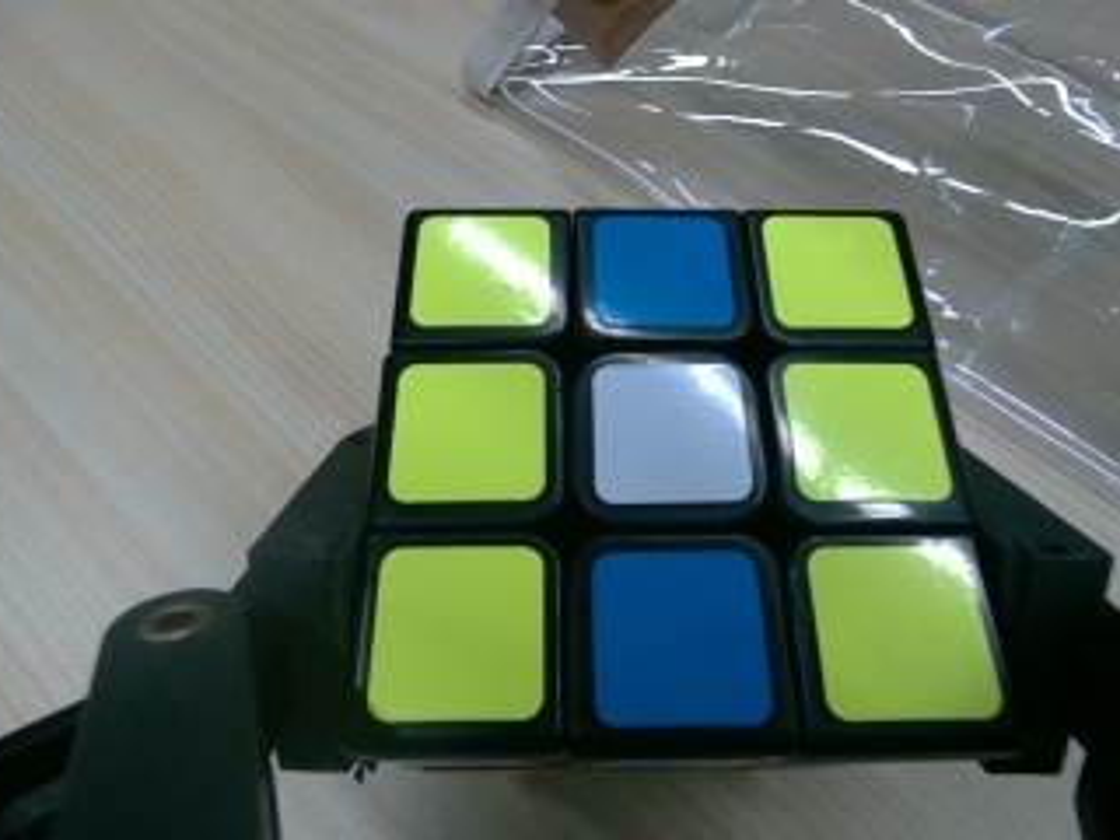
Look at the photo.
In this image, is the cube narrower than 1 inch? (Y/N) N
